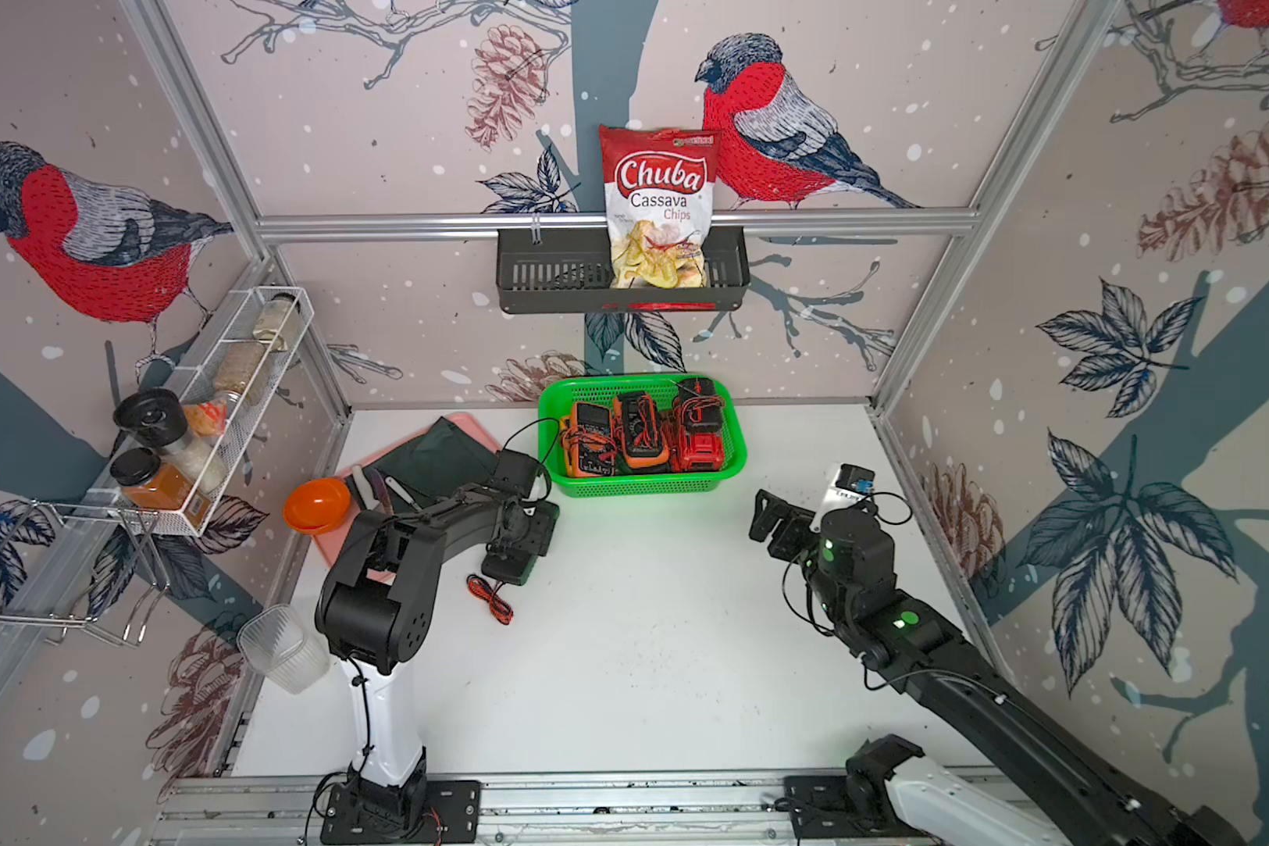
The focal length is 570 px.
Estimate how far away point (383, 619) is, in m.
0.521
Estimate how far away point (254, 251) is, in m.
0.958
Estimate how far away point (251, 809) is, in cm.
76.3
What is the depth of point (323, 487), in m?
1.026
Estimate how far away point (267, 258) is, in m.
0.963
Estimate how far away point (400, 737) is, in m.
0.617
